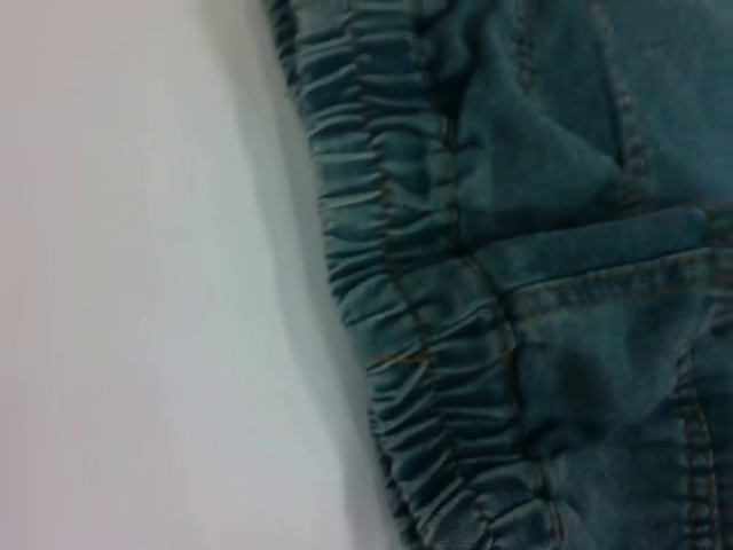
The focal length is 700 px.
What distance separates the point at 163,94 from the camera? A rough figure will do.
0.19 m.
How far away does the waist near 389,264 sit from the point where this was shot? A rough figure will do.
0.20 m.
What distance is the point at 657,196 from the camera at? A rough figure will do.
0.25 m.
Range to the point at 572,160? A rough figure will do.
0.22 m.
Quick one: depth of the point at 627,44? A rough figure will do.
0.27 m.
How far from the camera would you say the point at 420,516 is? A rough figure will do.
0.20 m.
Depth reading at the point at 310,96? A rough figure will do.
0.20 m.
